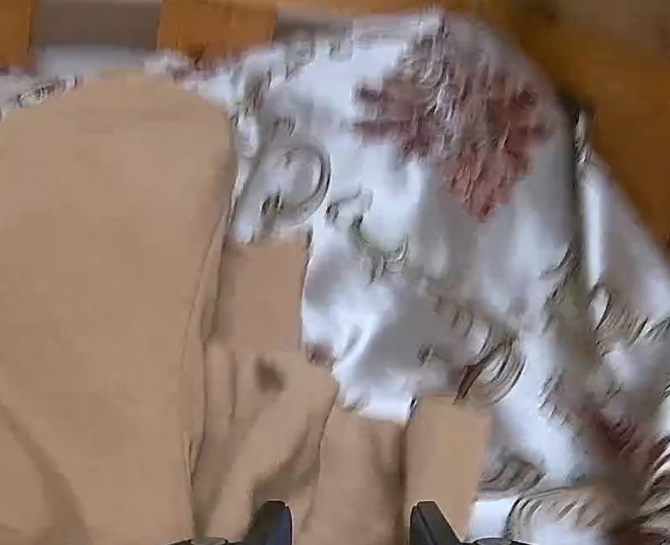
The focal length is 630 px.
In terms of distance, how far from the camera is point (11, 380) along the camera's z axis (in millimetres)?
171

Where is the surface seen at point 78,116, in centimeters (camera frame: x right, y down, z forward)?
(-11.0, -7.0, 25.1)

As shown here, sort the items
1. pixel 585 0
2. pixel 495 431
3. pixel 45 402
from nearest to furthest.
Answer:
pixel 45 402 < pixel 495 431 < pixel 585 0

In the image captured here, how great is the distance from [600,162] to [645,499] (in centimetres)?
36.0

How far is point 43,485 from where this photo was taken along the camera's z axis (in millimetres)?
153

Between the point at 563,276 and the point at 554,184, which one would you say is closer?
the point at 563,276

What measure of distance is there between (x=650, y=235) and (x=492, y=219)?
11.2 centimetres

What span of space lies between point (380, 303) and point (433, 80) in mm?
223

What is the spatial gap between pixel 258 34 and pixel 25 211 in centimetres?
46.9

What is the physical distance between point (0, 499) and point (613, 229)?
1.148ft

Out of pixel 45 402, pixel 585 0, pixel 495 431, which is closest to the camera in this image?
pixel 45 402

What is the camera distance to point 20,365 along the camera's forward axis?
17.4 centimetres

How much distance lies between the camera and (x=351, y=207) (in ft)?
1.242

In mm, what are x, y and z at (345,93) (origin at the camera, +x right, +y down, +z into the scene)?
(8, -136, 464)

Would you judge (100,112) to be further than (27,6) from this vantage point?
No

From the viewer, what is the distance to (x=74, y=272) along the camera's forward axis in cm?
19.9

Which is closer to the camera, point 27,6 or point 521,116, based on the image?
point 521,116

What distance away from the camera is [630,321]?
0.976ft

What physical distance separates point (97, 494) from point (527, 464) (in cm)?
14.1

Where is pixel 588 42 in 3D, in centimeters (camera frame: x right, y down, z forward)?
(22.4, -21.3, 51.0)

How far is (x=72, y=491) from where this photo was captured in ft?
0.504

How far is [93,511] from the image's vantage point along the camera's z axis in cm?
15.1

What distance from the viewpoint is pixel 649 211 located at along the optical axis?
39.4 cm
